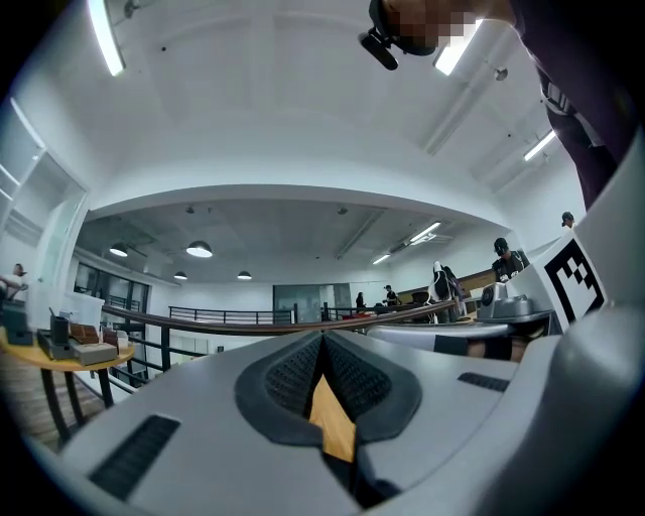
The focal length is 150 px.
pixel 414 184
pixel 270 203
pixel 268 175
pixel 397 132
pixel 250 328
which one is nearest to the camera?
pixel 250 328

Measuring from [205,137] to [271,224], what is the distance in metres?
3.280

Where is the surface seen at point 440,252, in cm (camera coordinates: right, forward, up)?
(508.7, 560.5, 18.5)

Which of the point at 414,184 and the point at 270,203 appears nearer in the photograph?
the point at 414,184

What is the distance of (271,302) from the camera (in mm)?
6677

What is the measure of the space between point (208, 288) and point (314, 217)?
5986mm

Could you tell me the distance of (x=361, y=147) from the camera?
79.96 inches

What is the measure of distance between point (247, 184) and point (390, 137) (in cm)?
273.1

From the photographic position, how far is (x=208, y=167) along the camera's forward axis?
138.1 centimetres

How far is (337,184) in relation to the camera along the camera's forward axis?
161.2 cm

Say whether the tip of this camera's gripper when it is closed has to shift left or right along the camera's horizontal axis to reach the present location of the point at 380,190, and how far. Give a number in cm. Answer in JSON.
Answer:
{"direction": "right", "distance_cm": 71.0}

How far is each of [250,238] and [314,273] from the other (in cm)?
345.2

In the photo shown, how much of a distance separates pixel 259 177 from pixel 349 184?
997 mm

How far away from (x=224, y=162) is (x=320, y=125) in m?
1.629

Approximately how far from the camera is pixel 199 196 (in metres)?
1.381

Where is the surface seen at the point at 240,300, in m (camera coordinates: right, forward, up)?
(-3.770, 6.372, -2.029)

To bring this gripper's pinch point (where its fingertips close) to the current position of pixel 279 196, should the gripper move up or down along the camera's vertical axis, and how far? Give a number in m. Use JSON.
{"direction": "up", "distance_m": 0.736}

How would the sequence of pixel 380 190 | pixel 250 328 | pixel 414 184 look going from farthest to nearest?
pixel 414 184, pixel 380 190, pixel 250 328

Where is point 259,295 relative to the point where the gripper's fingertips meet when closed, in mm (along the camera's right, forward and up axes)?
(-2919, 6532, -1755)

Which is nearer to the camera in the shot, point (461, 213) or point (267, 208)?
point (461, 213)

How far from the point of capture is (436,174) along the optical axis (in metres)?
2.341

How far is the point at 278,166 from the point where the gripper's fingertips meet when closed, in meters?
1.865

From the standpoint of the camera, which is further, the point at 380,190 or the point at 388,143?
the point at 388,143

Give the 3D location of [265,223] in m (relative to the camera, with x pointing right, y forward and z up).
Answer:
(-1.825, 4.660, 1.077)

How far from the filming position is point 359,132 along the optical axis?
215.9cm

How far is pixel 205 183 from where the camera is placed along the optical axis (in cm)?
129.6

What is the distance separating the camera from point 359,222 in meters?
5.197
